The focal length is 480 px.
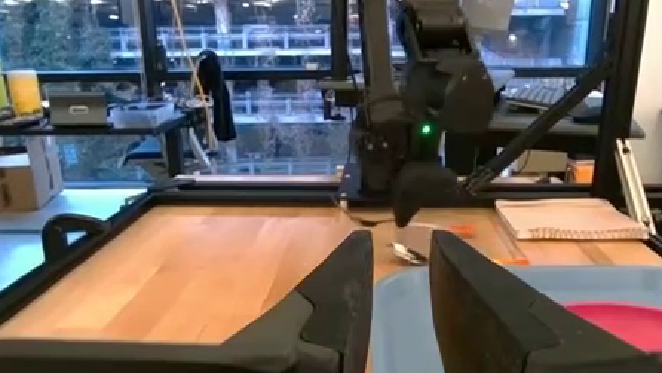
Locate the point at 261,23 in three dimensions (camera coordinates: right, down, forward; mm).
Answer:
(-461, -1101, 3218)

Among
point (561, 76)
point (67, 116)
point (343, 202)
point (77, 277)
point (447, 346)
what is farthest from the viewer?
point (561, 76)

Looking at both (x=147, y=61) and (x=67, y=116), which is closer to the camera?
(x=67, y=116)

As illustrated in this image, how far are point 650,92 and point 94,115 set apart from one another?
3.07 meters

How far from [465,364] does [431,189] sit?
0.53m

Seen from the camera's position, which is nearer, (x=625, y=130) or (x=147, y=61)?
(x=625, y=130)

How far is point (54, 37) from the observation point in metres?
3.34

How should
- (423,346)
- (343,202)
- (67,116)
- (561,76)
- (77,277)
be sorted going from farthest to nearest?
(561,76)
(67,116)
(343,202)
(77,277)
(423,346)

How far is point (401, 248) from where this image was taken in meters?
0.64

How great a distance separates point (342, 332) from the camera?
6.3 centimetres

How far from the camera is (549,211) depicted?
71.6cm

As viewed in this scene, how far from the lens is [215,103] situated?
312.8cm

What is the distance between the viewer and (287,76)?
129.45 inches

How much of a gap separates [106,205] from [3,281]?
88.9 centimetres

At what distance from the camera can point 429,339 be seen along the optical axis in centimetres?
45.5

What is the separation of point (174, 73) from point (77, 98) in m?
1.35

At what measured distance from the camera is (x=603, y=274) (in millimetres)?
515

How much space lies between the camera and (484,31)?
1.32 metres

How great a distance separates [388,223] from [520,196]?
0.780ft

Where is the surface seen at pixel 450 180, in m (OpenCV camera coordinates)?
(0.150, -0.008, 0.594)

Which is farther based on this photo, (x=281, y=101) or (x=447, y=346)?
(x=281, y=101)

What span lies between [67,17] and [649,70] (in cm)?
379.4

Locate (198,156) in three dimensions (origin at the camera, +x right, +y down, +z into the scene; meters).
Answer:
(-0.768, -0.175, 2.831)
